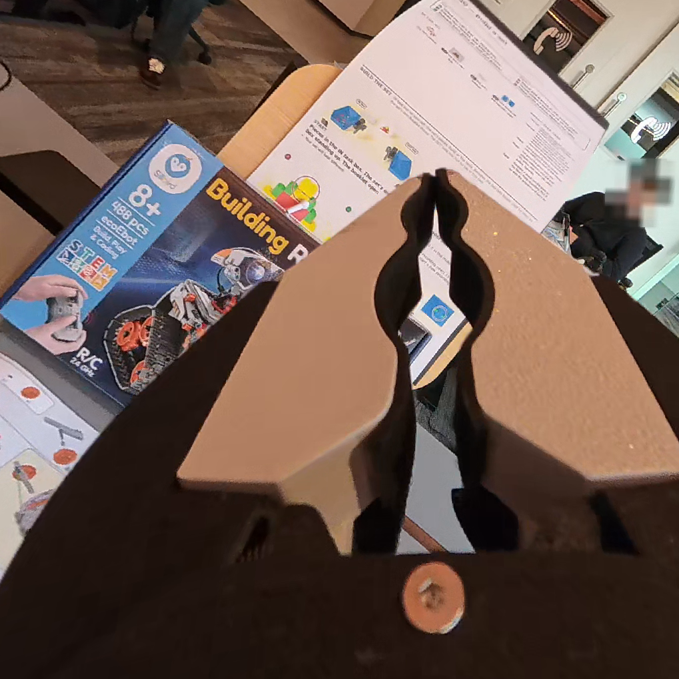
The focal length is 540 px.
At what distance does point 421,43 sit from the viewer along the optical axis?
1.776 ft

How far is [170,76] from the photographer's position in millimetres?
2735

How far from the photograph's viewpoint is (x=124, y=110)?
229.0cm

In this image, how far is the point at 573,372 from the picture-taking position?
7.6 centimetres

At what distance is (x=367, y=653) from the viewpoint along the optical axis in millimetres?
54

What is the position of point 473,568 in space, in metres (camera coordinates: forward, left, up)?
(0.057, -0.014, -0.021)

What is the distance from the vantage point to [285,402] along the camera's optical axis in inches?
3.16

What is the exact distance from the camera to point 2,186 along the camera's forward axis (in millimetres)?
686

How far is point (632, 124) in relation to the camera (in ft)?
12.52

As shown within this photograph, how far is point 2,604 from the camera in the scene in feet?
0.22

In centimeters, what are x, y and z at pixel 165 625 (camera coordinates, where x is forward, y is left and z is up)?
(5.9, 1.4, -2.4)
